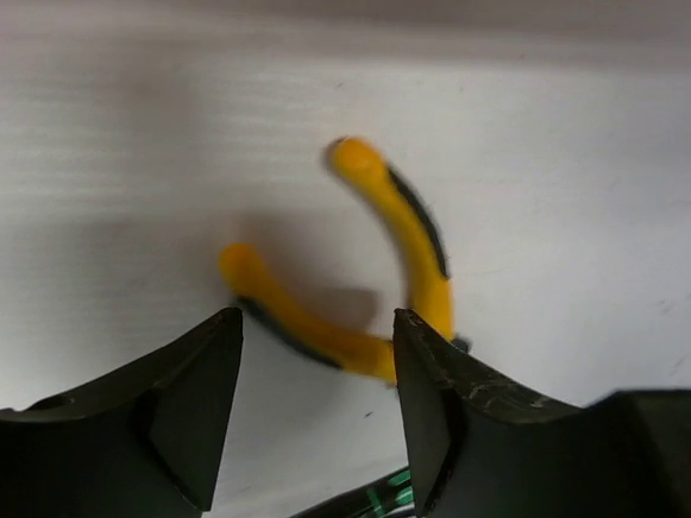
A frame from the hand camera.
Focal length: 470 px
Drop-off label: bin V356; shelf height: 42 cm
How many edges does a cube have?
Twelve edges
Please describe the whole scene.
A pair of curved yellow-orange handles with black strips lies on a pale, scuffed surface. Two dark gripper fingers reach in from the bottom left and bottom right. Part of a black and green object shows at the bottom edge between them.
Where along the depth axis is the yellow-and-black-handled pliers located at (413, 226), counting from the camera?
Approx. 0.142 m
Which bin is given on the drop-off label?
The label gives bin V356.
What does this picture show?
It shows a tool with curved yellow and black handles lying on a whitish surface, with dark gripper fingers in front of it.
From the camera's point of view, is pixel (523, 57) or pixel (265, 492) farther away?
Pixel (265, 492)
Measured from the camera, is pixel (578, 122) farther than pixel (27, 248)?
Yep
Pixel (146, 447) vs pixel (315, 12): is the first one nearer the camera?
Yep
